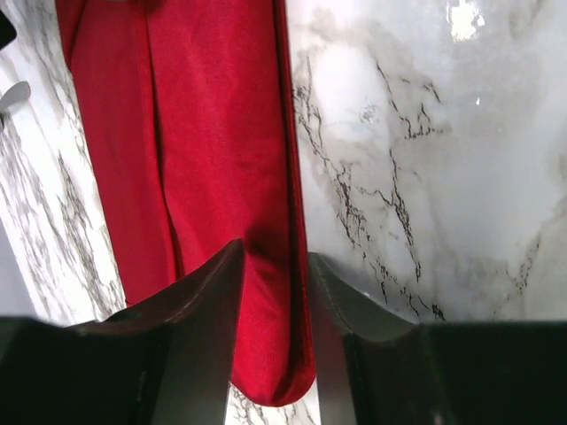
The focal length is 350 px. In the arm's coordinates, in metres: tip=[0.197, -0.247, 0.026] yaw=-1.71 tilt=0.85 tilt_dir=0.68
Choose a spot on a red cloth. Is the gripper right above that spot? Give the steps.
Red cloth: at (183, 81)
Spot straight below the gripper: (282, 254)
Error right in the image ≈ -0.059 m
Error up in the image ≈ 0.075 m
Image right, in the arm's axes = (cos(yaw), sin(yaw)) = (cos(-1.71), sin(-1.71)) = (-0.139, -0.990)
Image up, in the arm's axes = (-sin(yaw), cos(yaw)) = (0.990, -0.139)
Move = error right × image right + error up × image up = -0.059 × (-0.139, -0.990) + 0.075 × (0.990, -0.139) = (0.082, 0.048) m
Target = tip + move = (0.197, -0.247) + (0.082, 0.048) = (0.279, -0.199) m
Length of the move = √(0.082² + 0.048²) = 0.095 m
Lined up (within 0.02 m)? 0.095 ≥ 0.02, so no
